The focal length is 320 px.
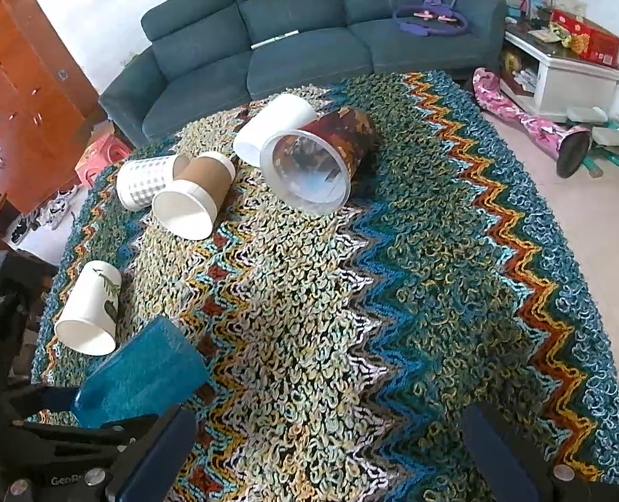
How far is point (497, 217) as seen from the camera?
0.843ft

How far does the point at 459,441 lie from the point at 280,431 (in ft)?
0.409

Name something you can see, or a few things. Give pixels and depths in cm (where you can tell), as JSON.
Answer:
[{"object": "blue cup", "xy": [143, 374], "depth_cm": 18.0}, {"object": "cloth", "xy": [404, 309], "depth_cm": 23.1}, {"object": "white paper cup", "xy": [88, 309], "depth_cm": 25.0}, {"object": "brown-sleeved cup", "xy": [192, 195], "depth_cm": 28.4}, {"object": "plain white cup", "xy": [272, 124], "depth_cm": 34.1}, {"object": "sofa", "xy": [304, 23]}]

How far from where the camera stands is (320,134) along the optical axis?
0.252m

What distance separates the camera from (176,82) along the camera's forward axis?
1.612m

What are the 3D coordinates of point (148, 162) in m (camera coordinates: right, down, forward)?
(-0.195, -0.116, 0.350)

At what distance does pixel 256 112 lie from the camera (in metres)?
0.461

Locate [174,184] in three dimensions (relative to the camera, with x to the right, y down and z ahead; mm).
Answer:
(-129, -68, 288)

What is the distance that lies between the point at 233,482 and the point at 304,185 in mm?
272

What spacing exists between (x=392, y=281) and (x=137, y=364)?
0.647ft

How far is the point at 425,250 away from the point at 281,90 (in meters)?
1.306

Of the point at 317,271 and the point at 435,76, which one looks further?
the point at 435,76

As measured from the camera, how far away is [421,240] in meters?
0.260

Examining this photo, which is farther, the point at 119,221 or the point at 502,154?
the point at 119,221

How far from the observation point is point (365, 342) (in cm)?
22.4

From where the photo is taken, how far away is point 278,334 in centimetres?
24.3

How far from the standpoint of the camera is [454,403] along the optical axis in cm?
18.0

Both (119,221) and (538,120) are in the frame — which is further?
(538,120)
